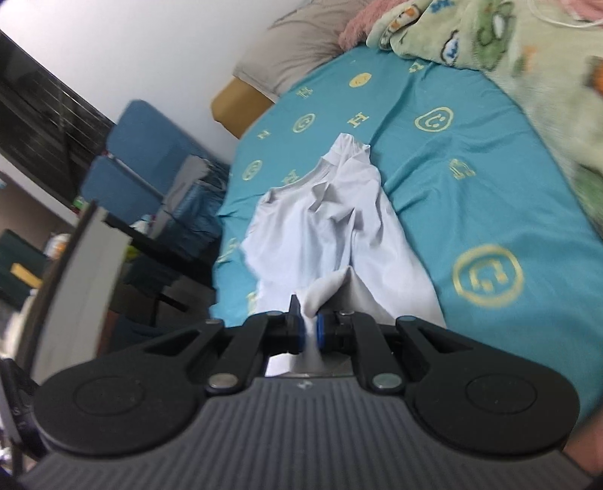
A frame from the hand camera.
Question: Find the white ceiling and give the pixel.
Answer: No white ceiling in view, so I can't say.

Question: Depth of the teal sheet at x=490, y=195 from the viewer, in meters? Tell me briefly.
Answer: Somewhere near 0.297 metres.

